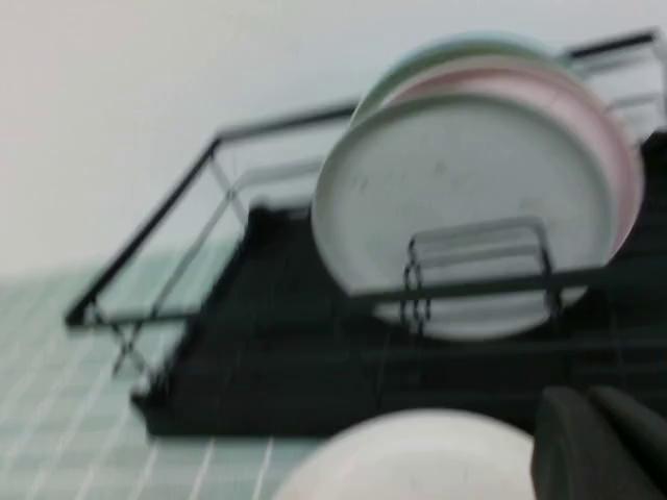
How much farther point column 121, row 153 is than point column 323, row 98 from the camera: 9 cm.
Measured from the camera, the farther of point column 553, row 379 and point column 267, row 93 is point column 267, row 93.
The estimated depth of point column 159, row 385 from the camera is 51 cm.
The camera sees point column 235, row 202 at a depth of 68 cm.
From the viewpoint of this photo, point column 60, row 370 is 60 cm away.
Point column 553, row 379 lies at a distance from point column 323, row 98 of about 34 cm.
